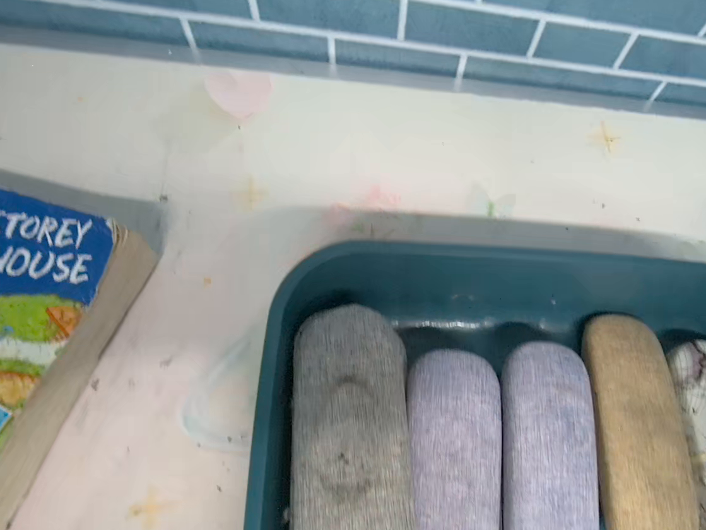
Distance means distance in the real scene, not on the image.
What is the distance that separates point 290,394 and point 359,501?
0.072 m

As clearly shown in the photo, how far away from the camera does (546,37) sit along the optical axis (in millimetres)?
393

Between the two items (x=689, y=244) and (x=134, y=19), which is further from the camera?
(x=134, y=19)

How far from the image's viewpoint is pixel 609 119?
0.393m

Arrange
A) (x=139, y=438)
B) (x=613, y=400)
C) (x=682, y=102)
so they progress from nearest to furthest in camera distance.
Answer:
(x=613, y=400) → (x=139, y=438) → (x=682, y=102)

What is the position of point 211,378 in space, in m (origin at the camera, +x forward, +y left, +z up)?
(0.301, 0.091, -0.073)

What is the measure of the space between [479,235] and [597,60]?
0.220 metres

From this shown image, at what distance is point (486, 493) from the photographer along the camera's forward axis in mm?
221

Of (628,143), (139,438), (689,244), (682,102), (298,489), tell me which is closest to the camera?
(298,489)

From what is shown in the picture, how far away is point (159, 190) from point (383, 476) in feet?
0.878

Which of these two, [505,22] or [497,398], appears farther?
[505,22]

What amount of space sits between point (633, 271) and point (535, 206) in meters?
0.115

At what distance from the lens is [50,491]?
276 millimetres

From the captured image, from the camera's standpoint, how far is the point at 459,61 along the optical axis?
0.428 m

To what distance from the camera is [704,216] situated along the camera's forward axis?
347mm

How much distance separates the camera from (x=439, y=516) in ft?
0.714

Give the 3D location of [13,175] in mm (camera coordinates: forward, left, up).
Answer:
(370, 233, 54)

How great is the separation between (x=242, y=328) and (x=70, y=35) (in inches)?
12.03

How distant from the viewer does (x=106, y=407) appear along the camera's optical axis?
0.295 m

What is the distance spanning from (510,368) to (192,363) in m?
0.212

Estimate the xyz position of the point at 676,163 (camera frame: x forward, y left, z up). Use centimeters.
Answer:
(37.2, -31.1, 9.3)

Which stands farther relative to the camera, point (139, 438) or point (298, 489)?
point (139, 438)

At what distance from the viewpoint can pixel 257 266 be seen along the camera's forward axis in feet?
1.099
